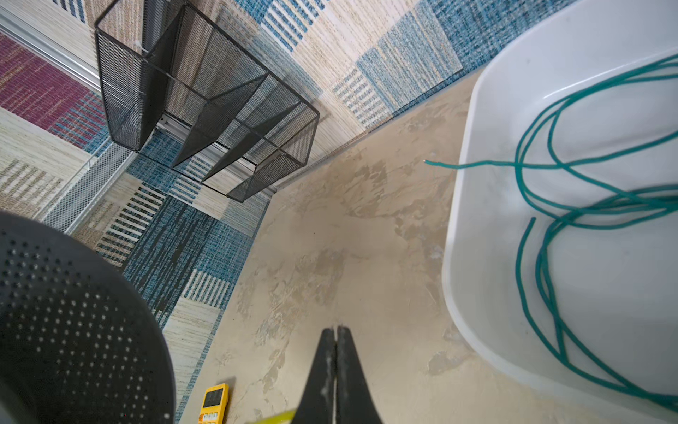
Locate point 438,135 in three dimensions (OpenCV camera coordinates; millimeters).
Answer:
(138, -93, 319)

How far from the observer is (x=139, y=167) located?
619 millimetres

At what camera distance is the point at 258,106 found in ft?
1.685

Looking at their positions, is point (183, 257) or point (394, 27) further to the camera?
point (183, 257)

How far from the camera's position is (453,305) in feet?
0.468

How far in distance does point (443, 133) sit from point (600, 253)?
20.2 cm

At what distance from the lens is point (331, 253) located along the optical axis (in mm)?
379

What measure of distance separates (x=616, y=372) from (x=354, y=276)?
0.226m

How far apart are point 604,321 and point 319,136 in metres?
0.520

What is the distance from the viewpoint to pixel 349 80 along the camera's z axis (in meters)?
0.433

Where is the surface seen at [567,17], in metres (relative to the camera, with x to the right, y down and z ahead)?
(0.176, -0.137, 0.181)

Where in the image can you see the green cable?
[477, 166]

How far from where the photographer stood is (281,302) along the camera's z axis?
41.9 cm

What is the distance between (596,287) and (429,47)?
13.42 inches

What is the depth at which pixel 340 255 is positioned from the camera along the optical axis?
1.169 ft

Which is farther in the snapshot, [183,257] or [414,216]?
[183,257]

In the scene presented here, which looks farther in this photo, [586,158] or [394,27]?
[394,27]

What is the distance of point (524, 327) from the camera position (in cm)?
15.5
